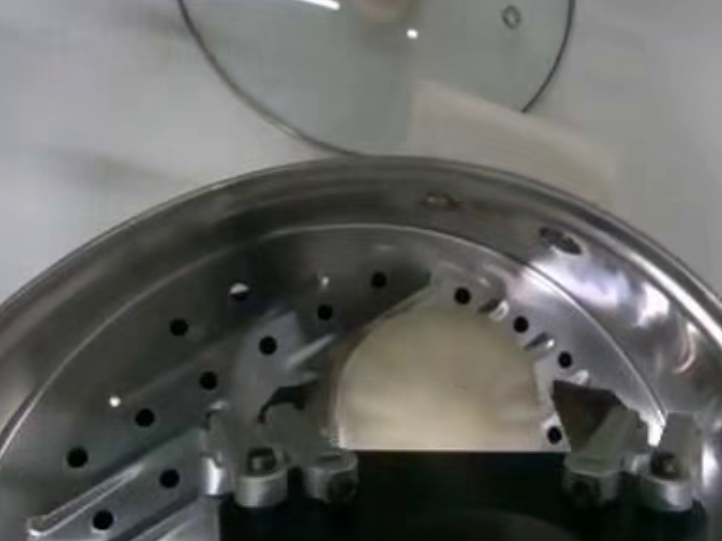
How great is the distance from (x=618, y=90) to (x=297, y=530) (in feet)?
1.34

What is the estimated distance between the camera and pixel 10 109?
376 mm

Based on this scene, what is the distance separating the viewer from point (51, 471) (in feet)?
0.80

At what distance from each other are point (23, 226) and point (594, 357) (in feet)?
1.05

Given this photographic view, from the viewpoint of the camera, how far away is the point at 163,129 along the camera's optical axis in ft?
1.27

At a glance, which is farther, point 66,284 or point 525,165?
point 525,165

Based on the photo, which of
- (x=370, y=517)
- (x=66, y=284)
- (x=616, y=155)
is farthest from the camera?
(x=616, y=155)

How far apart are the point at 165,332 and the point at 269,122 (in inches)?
7.48

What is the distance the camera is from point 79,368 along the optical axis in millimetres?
242

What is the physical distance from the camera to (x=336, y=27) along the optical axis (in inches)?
15.97

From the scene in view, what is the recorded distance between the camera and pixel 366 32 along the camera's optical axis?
408 millimetres

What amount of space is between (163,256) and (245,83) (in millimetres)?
189

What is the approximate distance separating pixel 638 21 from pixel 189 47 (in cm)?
32.9

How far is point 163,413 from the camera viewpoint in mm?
250

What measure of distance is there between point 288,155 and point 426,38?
0.13m

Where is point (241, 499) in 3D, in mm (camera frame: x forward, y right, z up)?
(146, -27, -53)

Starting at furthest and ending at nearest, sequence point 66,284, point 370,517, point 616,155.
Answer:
point 616,155
point 66,284
point 370,517

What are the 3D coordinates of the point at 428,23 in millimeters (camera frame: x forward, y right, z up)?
(415, 47, 171)

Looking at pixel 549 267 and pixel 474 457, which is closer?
pixel 474 457

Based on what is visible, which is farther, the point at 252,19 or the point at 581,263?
the point at 252,19

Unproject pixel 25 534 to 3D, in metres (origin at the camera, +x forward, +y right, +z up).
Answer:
(0.239, -0.123, -0.097)

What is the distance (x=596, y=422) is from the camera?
0.583 ft

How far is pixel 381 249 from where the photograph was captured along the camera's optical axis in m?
0.26
